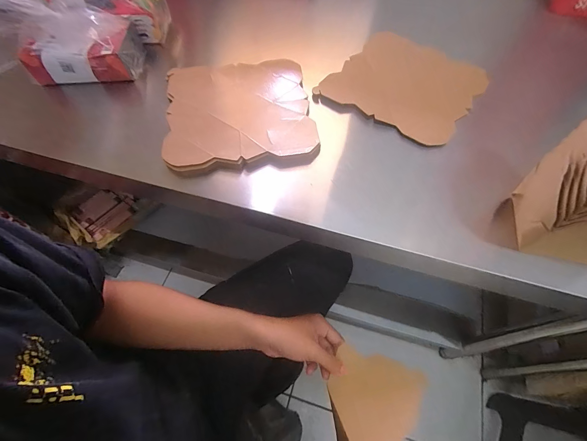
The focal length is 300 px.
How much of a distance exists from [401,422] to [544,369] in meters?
0.65

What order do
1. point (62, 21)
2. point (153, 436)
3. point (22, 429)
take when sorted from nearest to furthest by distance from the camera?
point (22, 429)
point (153, 436)
point (62, 21)

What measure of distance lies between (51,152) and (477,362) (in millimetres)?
1294

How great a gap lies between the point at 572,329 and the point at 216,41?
1232 mm

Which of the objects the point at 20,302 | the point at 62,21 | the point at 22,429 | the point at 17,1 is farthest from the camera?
the point at 62,21

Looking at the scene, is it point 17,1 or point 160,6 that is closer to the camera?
point 17,1

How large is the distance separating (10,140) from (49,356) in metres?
0.45

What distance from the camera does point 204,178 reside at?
1.491 feet

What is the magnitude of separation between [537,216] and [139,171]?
1.772 ft

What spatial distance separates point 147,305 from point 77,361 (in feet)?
0.38

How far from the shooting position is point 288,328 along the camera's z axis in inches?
16.49

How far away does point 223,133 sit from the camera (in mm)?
485

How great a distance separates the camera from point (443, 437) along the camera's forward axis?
94.5 cm

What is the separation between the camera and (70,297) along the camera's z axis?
0.30 m

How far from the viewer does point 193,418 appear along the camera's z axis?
407mm

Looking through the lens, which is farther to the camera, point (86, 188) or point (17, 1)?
point (86, 188)

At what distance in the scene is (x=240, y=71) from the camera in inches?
22.03

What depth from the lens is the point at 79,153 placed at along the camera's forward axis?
49.3 centimetres

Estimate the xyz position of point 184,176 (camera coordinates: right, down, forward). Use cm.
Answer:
(-16.7, -6.8, 45.8)

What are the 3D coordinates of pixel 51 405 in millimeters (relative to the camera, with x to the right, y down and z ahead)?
(-189, 144, 233)

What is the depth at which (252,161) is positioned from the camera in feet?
1.50

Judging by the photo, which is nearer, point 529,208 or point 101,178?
point 529,208

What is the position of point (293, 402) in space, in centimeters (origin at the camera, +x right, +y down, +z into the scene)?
(0.1, 60.9, 100.1)
